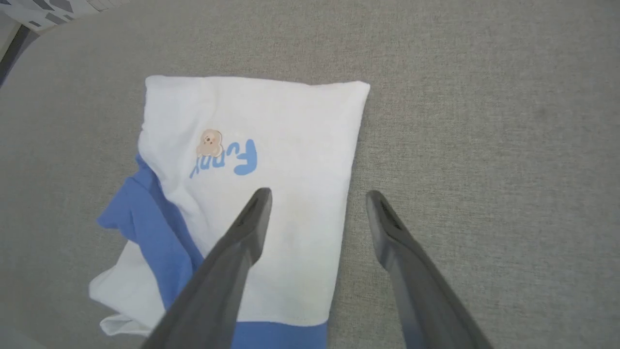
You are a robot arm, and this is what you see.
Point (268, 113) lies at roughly 0.160 metres from the camera.
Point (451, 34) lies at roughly 0.181 metres from the camera.
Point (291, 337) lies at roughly 0.138 metres from the camera.
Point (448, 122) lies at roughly 0.161 metres from the camera.
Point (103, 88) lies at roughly 0.283 metres from the camera.
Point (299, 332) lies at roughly 0.138 metres from the camera.
